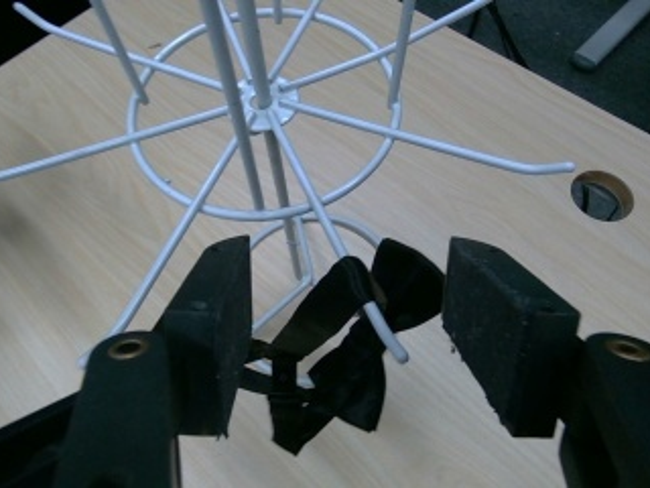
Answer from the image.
Input: Give the 3D distance separating the spot at (512, 306) and the spot at (128, 367).
Output: roughly 6.3 cm
Input: Which is at a greater distance from the camera, the spot at (128, 367) or the spot at (620, 228)?
Output: That's the spot at (620, 228).
Input: i need the depth for the spot at (525, 423)
Output: About 8.1 cm.
Input: Compute the depth of the spot at (586, 59) in camera coordinates.
Output: Somewhere near 123.9 cm.
Input: Looking from the camera, how much further away is the spot at (486, 222) than the spot at (512, 306)?
Output: The spot at (486, 222) is farther by 28.9 cm.
Input: Need depth of the spot at (634, 295) from the camera.
Output: Maybe 33.7 cm.
Input: How far from the spot at (620, 228) is the spot at (525, 423)?
Output: About 34.7 cm apart.
